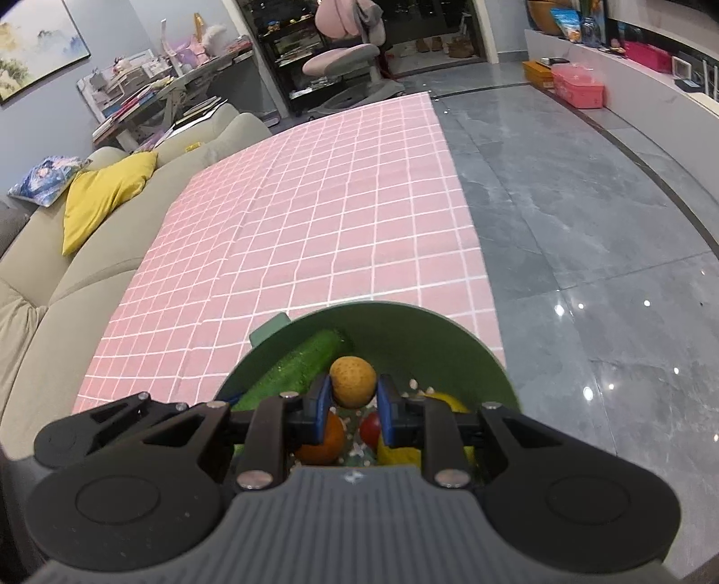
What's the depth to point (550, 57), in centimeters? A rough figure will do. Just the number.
146

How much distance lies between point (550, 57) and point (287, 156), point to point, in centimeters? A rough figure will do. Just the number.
207

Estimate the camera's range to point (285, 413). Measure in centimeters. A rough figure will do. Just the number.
9

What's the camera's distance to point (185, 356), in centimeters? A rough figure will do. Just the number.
37

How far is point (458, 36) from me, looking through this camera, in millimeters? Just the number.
2419

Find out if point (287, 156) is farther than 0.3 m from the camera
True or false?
true

